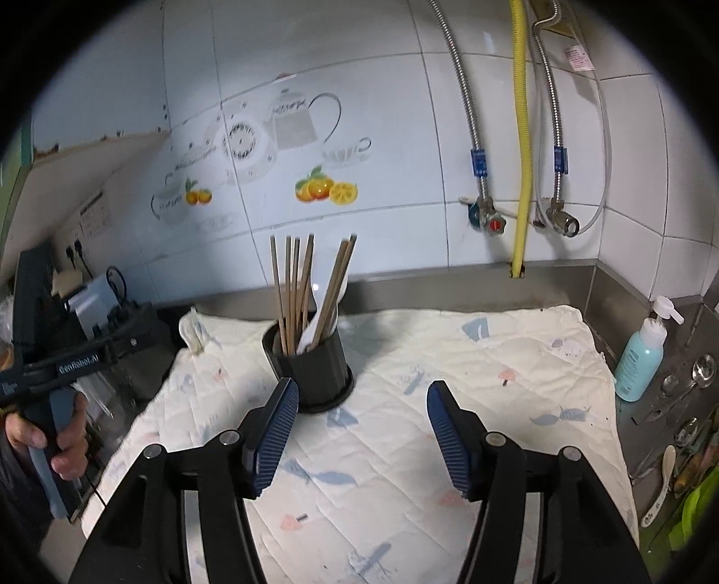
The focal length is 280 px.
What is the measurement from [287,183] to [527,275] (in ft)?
1.410

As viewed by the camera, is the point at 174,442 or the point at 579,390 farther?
the point at 174,442

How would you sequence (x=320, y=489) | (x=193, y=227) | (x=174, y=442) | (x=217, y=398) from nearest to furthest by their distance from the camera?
(x=320, y=489) → (x=174, y=442) → (x=217, y=398) → (x=193, y=227)

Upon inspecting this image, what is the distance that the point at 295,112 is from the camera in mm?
334

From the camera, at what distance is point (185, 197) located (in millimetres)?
418

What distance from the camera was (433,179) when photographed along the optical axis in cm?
37.5

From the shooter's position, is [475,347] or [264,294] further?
[264,294]

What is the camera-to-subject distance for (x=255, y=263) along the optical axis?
1.583ft

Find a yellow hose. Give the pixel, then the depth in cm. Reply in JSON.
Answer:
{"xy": [521, 134], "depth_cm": 27.8}

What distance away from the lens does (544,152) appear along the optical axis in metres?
0.310

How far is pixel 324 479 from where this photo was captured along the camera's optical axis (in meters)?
0.279

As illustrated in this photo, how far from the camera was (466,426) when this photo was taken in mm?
83

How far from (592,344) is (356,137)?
49.8 cm

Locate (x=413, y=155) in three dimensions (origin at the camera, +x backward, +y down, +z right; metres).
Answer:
(-0.358, -0.230, 0.078)

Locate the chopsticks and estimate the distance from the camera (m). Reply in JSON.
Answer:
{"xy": [294, 292], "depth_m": 0.399}

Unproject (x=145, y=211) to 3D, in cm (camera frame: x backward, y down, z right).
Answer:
(-43.2, -21.4, -46.3)

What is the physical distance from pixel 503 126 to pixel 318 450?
53.2 cm

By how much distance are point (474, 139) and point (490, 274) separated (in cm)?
21.8

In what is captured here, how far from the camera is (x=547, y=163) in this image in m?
0.318

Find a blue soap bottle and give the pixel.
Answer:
(641, 359)
